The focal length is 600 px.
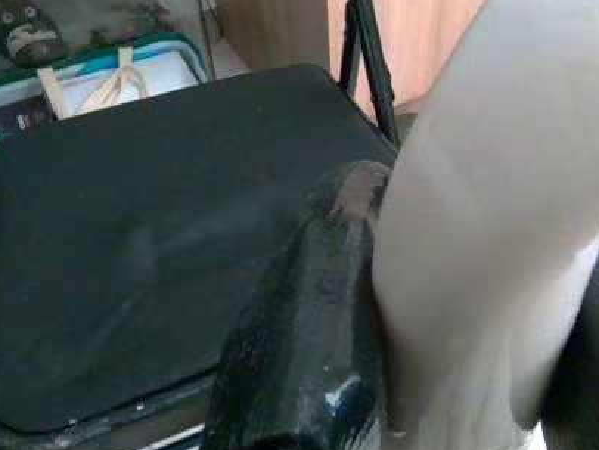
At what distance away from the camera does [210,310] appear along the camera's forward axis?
0.448 m

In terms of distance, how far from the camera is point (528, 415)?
71 millimetres

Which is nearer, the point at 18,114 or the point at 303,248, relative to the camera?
the point at 303,248

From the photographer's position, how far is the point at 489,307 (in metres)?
0.057

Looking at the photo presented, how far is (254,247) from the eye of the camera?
19.06 inches

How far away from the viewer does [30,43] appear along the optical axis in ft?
3.729

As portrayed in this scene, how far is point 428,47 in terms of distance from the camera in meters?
1.079

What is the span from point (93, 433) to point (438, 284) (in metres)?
0.394

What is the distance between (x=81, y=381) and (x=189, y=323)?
0.077 metres

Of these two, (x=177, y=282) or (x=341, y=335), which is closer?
(x=341, y=335)

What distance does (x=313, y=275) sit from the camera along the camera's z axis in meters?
0.062

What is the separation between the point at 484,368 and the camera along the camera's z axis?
0.204ft

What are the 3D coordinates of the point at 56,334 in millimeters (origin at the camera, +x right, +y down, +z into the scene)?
(-169, 75, 442)

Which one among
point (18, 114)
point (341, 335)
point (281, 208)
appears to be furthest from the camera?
point (18, 114)

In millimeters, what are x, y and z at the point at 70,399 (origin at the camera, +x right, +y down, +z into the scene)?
(-147, 112, 411)

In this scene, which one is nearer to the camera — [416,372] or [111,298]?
[416,372]

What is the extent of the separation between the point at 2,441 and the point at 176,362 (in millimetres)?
113

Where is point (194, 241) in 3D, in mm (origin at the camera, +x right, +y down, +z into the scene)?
(-83, 12, 492)

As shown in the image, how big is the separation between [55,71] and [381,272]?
1.110 metres

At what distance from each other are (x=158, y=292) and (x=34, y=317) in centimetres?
8.7

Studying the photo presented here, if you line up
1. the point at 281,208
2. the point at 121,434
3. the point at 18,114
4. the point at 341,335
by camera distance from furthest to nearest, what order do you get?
the point at 18,114, the point at 281,208, the point at 121,434, the point at 341,335

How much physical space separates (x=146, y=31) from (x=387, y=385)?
4.270 feet

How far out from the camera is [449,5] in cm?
102.5
